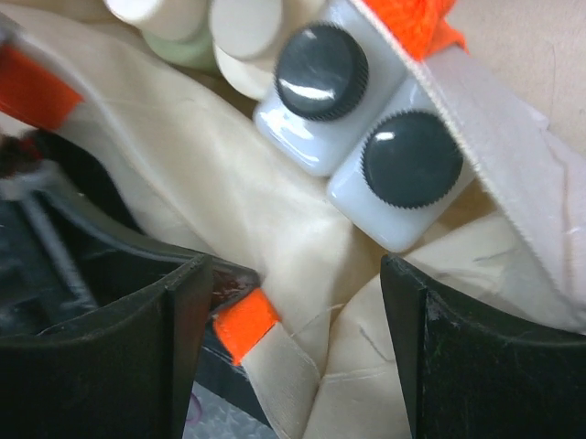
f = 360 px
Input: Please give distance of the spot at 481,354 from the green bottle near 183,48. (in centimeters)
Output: It comes to 21.3 cm.
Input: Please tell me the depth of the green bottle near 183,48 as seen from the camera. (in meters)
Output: Its depth is about 0.206 m.
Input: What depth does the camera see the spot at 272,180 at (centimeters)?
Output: Maybe 21.2 cm.
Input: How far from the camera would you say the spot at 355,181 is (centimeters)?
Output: Close to 15.6 cm.
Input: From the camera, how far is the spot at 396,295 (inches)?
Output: Close to 5.0 in.
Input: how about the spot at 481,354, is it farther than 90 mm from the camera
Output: no
